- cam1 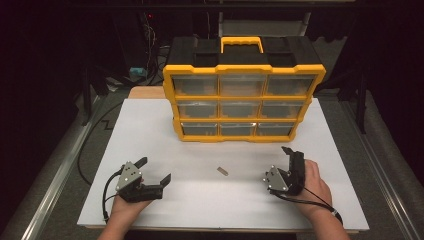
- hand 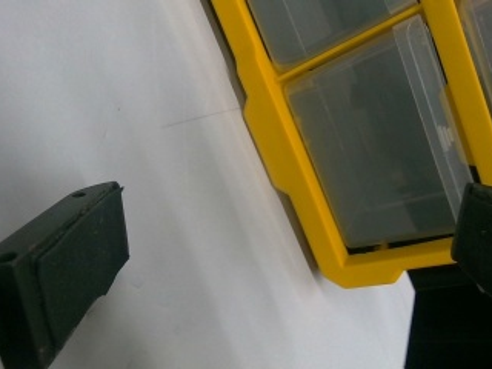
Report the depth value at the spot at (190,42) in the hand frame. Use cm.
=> 18.6 cm.
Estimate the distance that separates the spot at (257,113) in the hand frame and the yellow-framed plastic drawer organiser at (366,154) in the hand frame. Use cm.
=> 6.8 cm.
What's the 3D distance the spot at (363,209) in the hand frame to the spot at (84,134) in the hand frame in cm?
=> 15.3 cm.
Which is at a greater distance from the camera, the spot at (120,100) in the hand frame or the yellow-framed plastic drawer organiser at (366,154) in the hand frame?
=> The yellow-framed plastic drawer organiser at (366,154) in the hand frame.
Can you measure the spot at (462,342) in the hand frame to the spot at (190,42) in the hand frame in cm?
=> 123.9 cm.
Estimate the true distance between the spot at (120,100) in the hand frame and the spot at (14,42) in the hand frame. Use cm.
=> 3.8 cm.
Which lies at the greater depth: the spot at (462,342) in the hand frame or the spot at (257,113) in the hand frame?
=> The spot at (462,342) in the hand frame.
